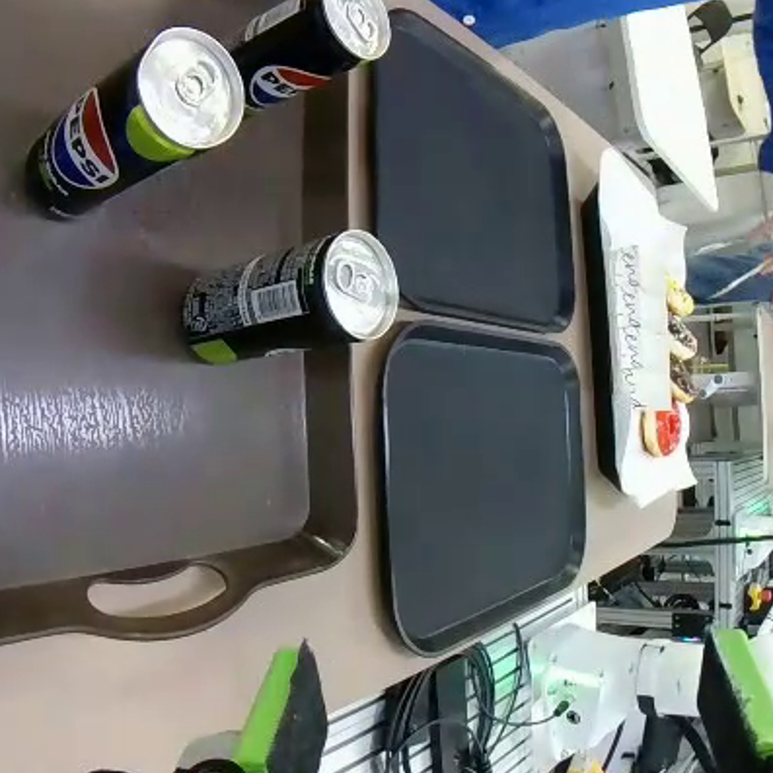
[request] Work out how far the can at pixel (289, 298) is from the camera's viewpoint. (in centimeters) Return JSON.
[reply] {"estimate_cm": 30.6}
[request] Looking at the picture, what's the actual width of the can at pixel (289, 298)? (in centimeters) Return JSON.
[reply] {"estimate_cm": 4.7}
